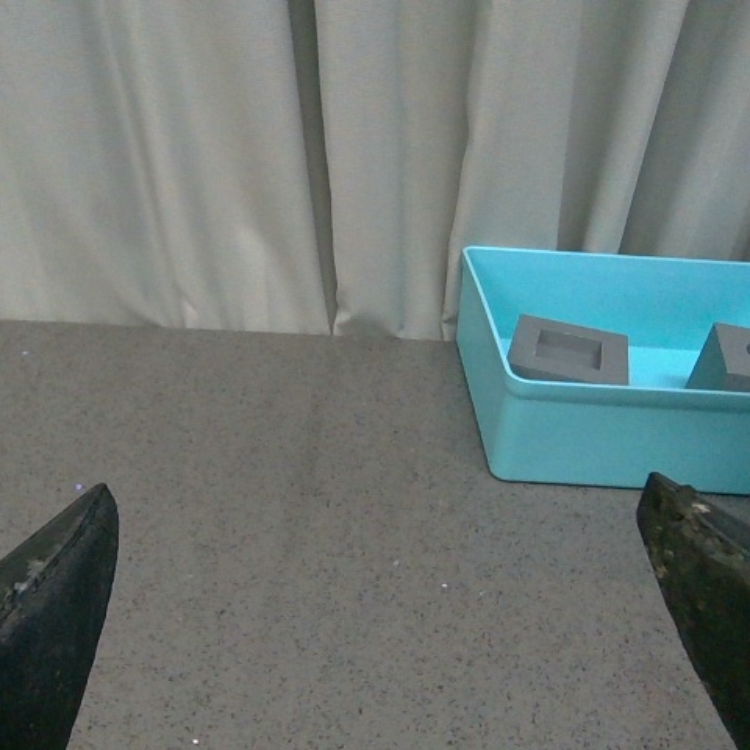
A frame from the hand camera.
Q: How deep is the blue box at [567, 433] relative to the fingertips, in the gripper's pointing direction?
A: 295 millimeters
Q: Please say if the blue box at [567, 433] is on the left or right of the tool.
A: right
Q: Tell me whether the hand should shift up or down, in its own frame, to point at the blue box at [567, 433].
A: down
